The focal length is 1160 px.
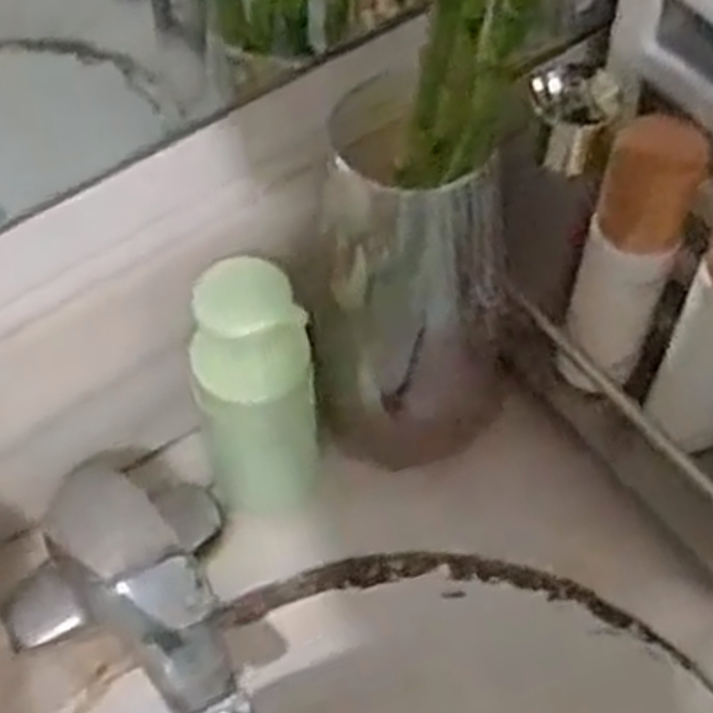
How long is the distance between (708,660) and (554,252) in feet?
0.71

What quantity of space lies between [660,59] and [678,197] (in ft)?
0.21

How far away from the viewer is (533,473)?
0.61 metres

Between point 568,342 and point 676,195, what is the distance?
91 millimetres

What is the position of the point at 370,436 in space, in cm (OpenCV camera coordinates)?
(0.7, 4.2, 61.7)

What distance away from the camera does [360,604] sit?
2.360 ft

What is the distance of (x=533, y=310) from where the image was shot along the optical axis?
0.58 meters

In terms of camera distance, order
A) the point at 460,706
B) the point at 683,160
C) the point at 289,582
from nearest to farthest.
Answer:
the point at 683,160, the point at 289,582, the point at 460,706

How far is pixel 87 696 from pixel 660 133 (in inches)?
15.03

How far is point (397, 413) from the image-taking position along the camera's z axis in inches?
24.00

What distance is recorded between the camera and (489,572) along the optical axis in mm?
624

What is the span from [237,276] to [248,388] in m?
0.06

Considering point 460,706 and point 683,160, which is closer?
point 683,160

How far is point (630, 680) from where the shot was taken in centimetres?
66.6

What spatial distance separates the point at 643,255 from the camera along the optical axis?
0.55m

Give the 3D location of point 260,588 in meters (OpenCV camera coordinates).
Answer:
(-0.052, 0.124, 0.619)

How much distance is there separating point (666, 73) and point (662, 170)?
1.92 inches

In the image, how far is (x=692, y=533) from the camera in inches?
22.80

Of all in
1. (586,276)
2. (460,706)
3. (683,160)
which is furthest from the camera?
(460,706)

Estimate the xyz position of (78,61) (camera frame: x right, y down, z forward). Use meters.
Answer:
(-0.214, -0.227, 0.884)

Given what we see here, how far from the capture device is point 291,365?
0.55 meters

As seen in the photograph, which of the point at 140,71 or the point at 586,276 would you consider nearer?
the point at 586,276

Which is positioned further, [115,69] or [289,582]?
[115,69]
